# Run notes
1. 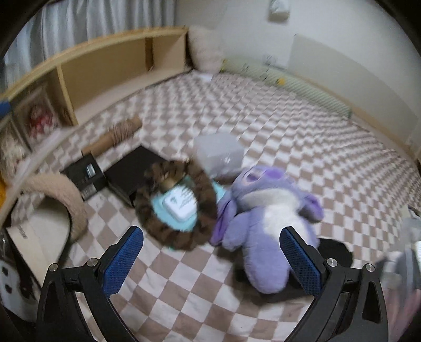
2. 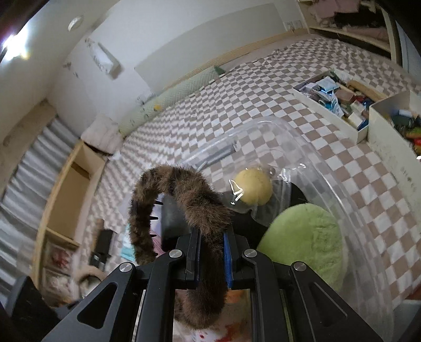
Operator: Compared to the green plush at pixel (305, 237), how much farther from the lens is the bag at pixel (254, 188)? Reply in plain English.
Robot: 4.4 inches more distance.
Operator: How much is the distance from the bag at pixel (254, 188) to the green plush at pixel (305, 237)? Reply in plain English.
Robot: My estimate is 4.6 inches.
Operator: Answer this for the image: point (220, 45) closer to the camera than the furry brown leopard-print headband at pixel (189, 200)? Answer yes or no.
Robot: no
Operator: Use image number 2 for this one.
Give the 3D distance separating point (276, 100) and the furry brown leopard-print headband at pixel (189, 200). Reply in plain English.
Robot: Just about 23.4 inches.
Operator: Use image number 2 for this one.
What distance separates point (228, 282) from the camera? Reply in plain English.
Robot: 2.6 inches, roughly.
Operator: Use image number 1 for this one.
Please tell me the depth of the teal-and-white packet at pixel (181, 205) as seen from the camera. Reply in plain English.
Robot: The camera is 11.1 inches from the teal-and-white packet at pixel (181, 205).
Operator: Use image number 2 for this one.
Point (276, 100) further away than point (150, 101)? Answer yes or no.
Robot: no
